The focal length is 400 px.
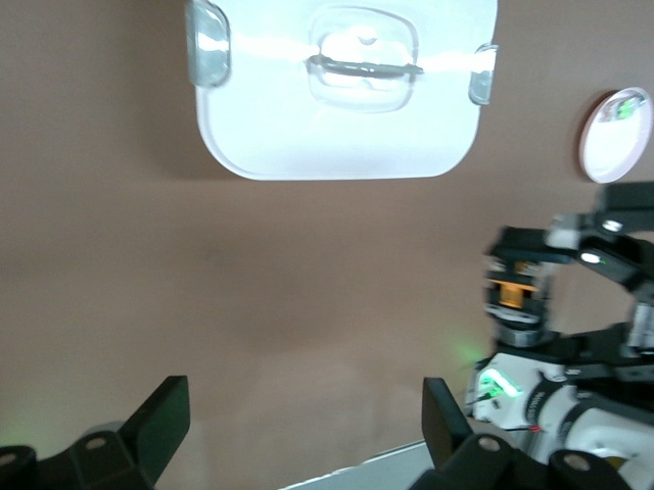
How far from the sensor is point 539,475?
0.099 m

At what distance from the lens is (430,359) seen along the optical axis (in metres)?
0.823

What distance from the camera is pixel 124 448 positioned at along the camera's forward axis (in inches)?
4.02

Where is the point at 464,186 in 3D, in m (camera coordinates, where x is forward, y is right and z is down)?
(0.694, 0.236, -0.111)

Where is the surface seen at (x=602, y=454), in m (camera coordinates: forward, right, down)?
(0.763, 0.529, 0.399)

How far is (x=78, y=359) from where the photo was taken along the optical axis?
54.5 centimetres

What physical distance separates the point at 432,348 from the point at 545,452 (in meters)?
0.319

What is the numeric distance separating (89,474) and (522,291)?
1.256ft

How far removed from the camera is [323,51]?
37.9 centimetres

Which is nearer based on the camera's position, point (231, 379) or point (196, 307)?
point (196, 307)

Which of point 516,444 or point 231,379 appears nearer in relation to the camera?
point 231,379

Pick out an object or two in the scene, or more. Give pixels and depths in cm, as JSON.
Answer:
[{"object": "box", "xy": [337, 102], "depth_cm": 40.2}]

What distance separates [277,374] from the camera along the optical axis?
0.685 meters

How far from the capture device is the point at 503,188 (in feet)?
2.398

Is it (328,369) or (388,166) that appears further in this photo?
(328,369)

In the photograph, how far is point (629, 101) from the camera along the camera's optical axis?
2.451 ft

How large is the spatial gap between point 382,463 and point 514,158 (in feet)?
2.291

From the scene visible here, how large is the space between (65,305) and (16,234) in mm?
107
